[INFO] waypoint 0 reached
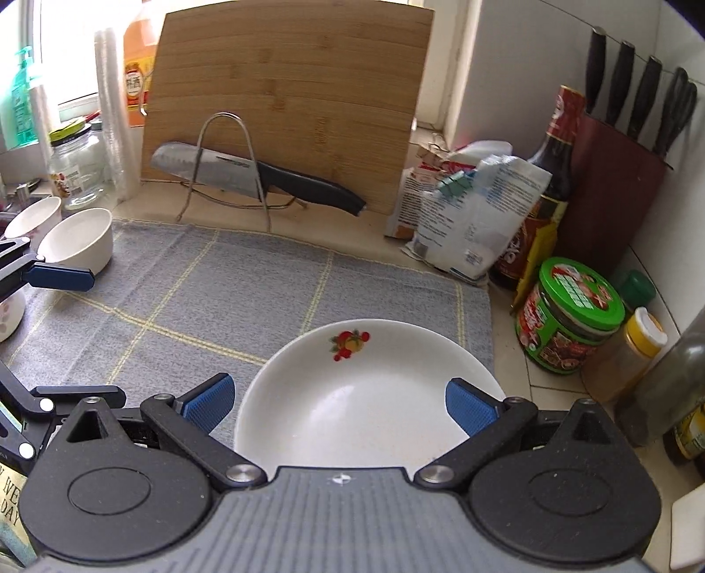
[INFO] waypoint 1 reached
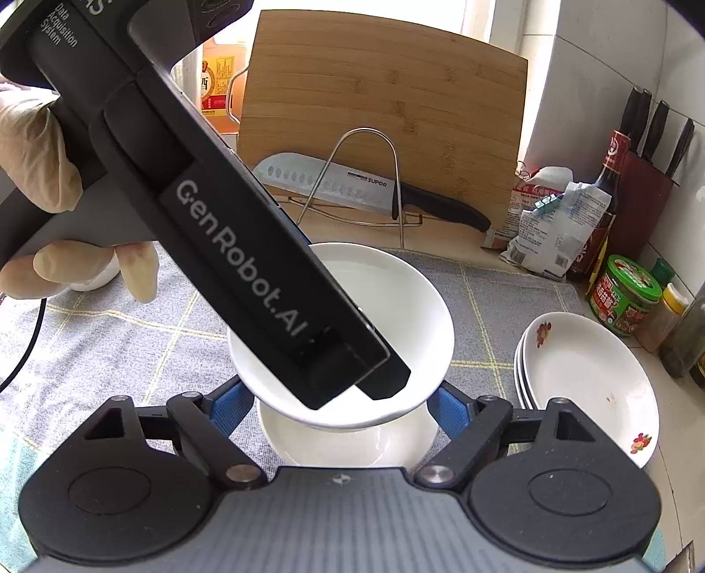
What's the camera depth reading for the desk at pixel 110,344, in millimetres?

Along the camera's viewing axis, the desk at pixel 110,344 is 250 millimetres out.

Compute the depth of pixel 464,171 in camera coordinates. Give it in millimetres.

From the lens, pixel 464,171 is about 362 millimetres away.

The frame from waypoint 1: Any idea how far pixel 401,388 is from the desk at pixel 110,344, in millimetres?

The vector from pixel 401,388 to the desk at pixel 110,344 has a length of 274 millimetres.

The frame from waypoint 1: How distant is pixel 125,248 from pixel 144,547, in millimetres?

From pixel 144,547 to pixel 125,248 it is 101 millimetres.

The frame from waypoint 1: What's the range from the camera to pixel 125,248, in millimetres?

Pixel 125,248 lies at roughly 100 millimetres from the camera.

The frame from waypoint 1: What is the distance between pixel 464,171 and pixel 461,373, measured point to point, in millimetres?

The real-world distance between pixel 464,171 and pixel 461,373 is approximately 246 millimetres.

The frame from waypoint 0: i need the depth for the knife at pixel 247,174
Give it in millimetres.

The camera is separated from the knife at pixel 247,174 by 344 millimetres.

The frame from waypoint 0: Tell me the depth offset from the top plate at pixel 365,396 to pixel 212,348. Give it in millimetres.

Relative to the camera, pixel 212,348 is deeper than the top plate at pixel 365,396 by 36 millimetres.

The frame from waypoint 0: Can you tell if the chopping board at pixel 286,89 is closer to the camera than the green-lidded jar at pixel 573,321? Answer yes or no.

No

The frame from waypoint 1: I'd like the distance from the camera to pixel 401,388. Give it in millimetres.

The distance from the camera to pixel 401,388 is 109 millimetres.

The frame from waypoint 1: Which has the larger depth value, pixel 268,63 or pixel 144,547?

Depth comparison of pixel 268,63 and pixel 144,547: the farther is pixel 268,63.

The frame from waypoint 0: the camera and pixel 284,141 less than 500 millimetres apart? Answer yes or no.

Yes

